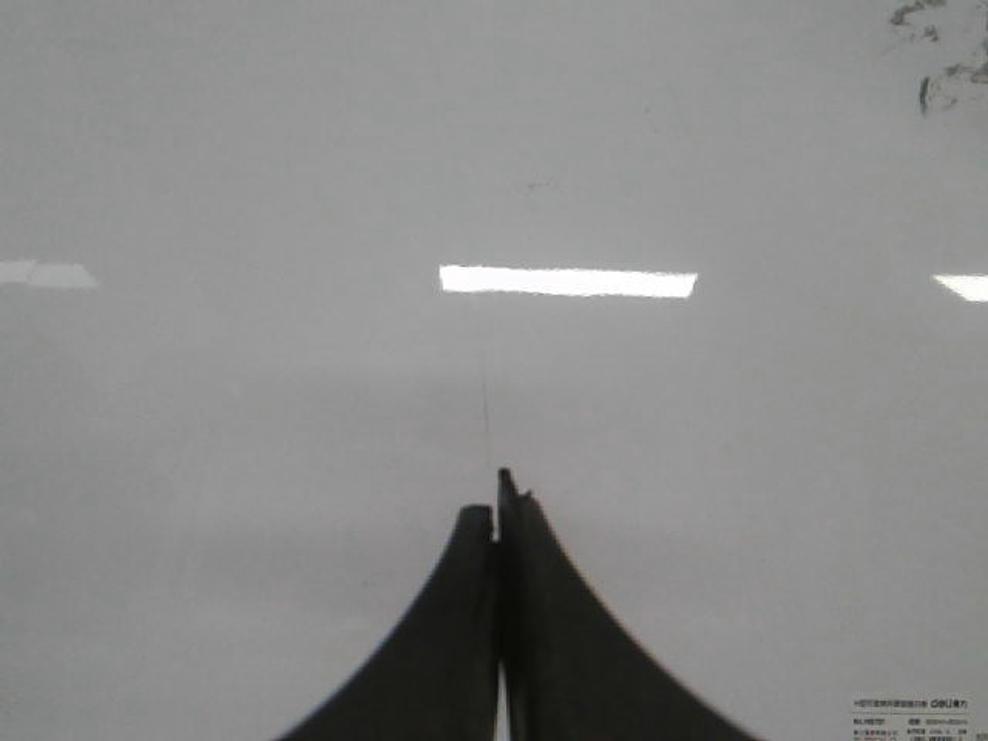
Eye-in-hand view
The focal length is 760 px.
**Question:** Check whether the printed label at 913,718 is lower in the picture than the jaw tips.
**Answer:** Yes.

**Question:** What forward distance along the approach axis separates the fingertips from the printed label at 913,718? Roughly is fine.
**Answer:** Roughly 11 cm ahead of the tips.

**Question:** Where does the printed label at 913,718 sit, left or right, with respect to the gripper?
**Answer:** It's right for the printed label at 913,718.

